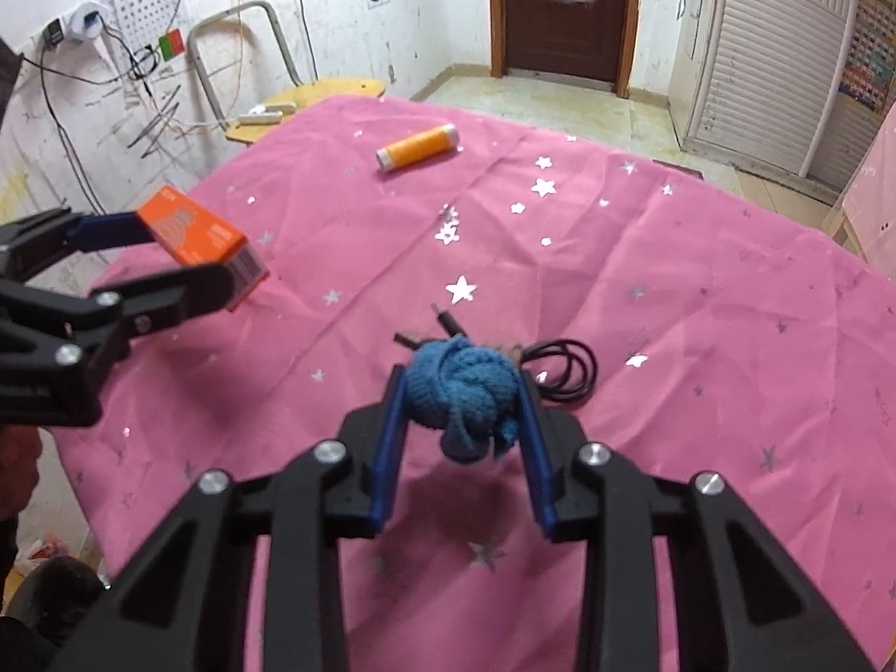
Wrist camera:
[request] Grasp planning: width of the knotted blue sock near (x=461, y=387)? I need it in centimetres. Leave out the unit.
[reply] 3.0
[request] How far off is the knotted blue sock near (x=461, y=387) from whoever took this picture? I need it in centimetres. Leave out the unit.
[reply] 10.5
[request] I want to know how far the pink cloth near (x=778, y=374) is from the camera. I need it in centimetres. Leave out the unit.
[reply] 13.9
